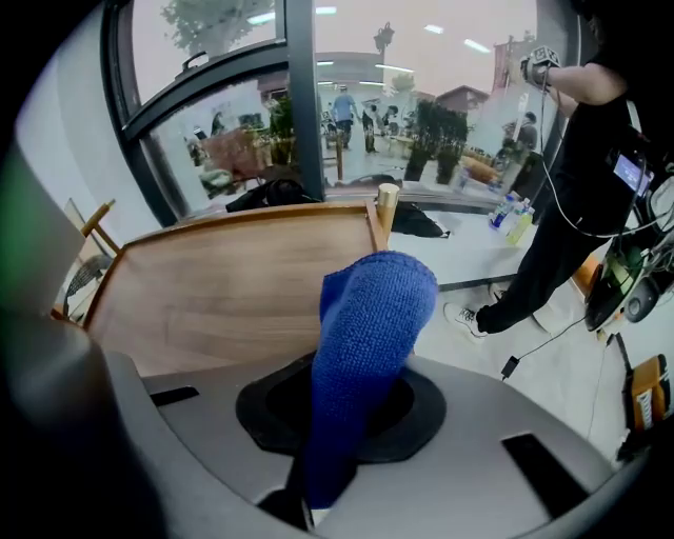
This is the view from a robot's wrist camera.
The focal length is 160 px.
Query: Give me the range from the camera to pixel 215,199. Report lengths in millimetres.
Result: 961 millimetres.
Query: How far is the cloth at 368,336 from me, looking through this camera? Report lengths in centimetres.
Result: 5.4 centimetres.
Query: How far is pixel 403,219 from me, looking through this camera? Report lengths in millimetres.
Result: 595 millimetres.
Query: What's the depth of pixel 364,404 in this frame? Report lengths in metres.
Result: 0.056 metres.
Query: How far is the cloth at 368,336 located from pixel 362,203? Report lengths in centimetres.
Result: 19.5 centimetres.
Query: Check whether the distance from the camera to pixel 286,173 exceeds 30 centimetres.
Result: Yes.
